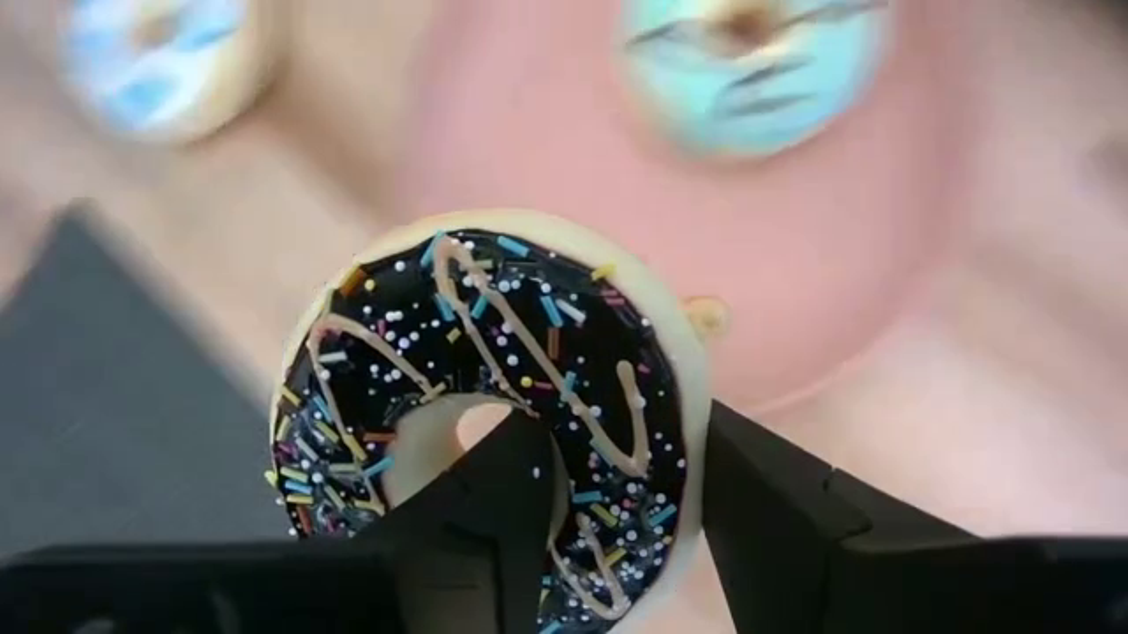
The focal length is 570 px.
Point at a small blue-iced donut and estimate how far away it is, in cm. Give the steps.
Location: (749, 69)
Edge pixels: (631, 78), (868, 78)
Size in pixels = 868 - 631 = 237 px
True size: about 7.4 cm
Distance = focal length * true size / size in pixels = 570 * 7.4 / 237 = 17.8 cm
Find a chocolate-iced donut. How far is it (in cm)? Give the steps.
Location: (496, 307)
Edge pixels: (300, 326), (698, 484)
Size in pixels = sqrt((698 - 300)^2 + (484 - 326)^2) = 428 px
True size: about 6.7 cm
Distance = focal length * true size / size in pixels = 570 * 6.7 / 428 = 8.9 cm
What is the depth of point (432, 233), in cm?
8.5
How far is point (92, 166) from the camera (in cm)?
27.0
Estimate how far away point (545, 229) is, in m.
0.085
